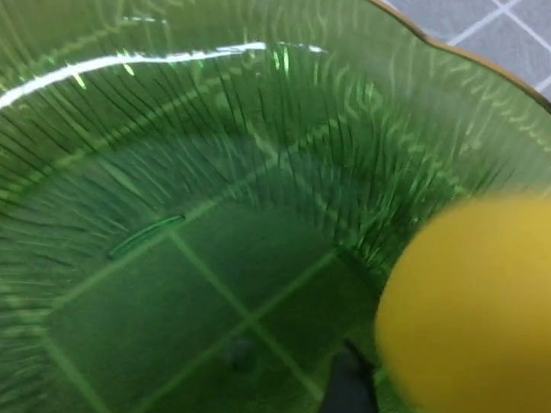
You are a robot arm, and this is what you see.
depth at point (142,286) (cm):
22
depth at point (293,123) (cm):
26
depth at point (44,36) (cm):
23
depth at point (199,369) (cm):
21
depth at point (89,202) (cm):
23
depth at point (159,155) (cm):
24
